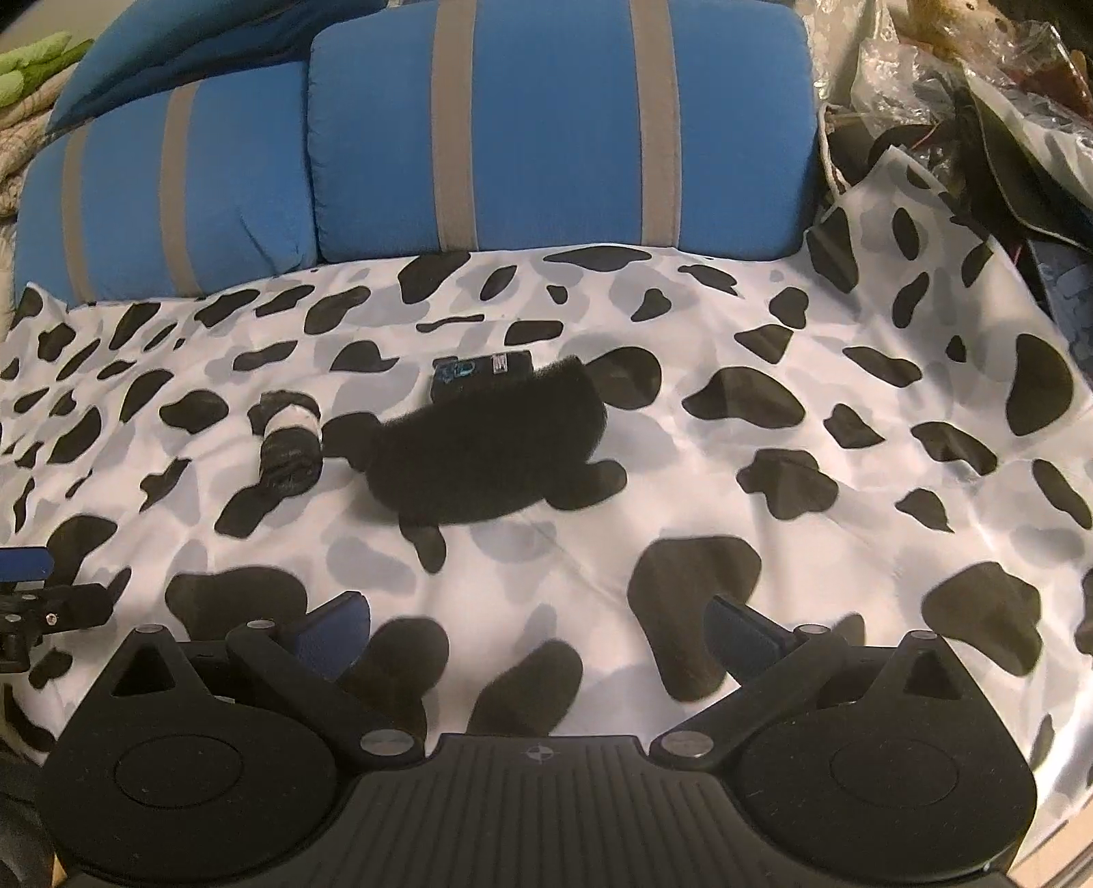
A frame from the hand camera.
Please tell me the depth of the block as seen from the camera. 10.5 inches.
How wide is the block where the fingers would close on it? 2.9 inches.
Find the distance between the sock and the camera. 11.9 inches.
